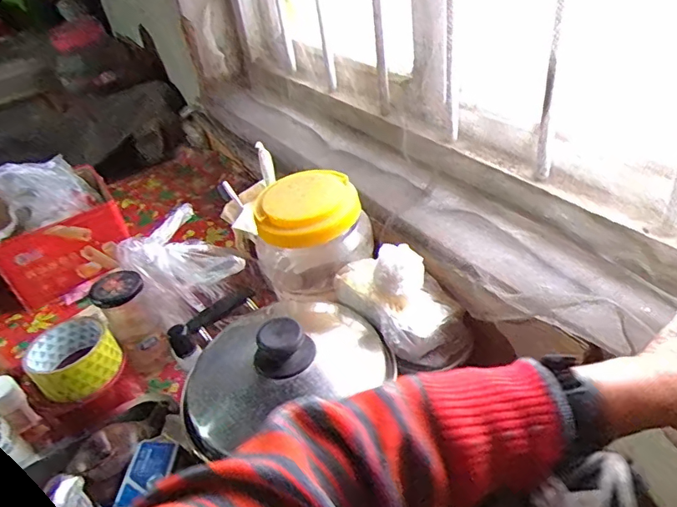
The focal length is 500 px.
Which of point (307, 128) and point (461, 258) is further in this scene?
point (307, 128)

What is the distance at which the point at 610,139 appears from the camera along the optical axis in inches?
19.90

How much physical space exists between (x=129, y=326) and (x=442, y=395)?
1.838 ft

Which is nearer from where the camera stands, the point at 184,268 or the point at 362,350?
the point at 362,350

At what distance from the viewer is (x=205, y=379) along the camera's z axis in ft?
1.74

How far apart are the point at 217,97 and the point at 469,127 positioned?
0.64 m

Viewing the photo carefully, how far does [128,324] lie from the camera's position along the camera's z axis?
721 millimetres

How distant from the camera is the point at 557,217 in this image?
18.81 inches

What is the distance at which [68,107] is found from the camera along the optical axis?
1.48 metres

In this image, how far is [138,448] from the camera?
1.684 feet

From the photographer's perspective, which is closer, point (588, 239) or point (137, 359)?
point (588, 239)

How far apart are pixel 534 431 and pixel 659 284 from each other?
0.23m

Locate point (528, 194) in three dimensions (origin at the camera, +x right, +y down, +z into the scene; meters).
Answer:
(0.208, -0.064, 0.531)

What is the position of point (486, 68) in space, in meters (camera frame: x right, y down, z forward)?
(0.197, -0.246, 0.652)

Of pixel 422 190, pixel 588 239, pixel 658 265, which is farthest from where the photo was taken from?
pixel 422 190

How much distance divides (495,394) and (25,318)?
828 millimetres

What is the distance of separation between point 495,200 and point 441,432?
345 millimetres

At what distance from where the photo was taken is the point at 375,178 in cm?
68.3

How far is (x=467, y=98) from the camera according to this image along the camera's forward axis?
2.196ft

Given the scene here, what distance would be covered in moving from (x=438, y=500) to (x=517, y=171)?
0.41m

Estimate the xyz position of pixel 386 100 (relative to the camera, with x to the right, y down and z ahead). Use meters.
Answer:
(0.073, -0.229, 0.742)

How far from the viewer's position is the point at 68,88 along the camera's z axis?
137.4 cm

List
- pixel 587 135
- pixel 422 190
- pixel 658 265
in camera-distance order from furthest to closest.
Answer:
pixel 422 190, pixel 587 135, pixel 658 265
